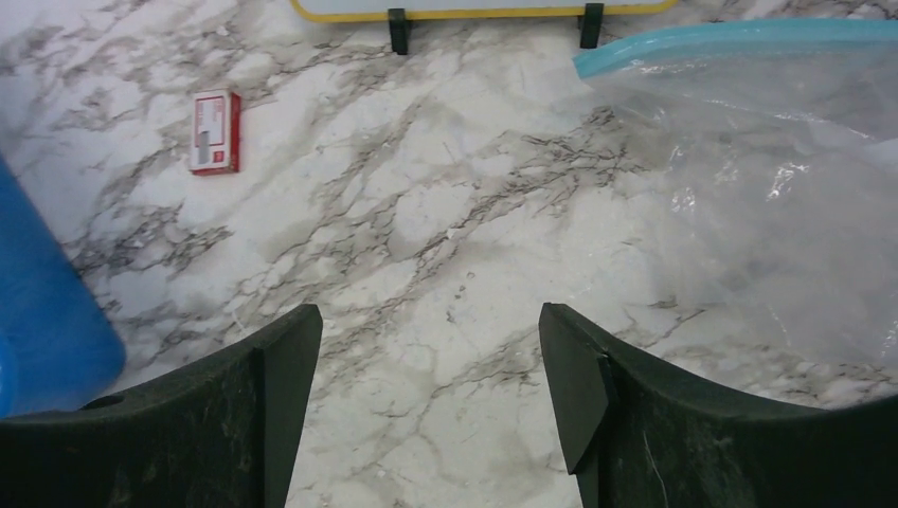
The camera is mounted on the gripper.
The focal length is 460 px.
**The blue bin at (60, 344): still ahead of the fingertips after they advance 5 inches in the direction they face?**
No

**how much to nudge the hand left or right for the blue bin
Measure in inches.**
It's 11.0 inches left.

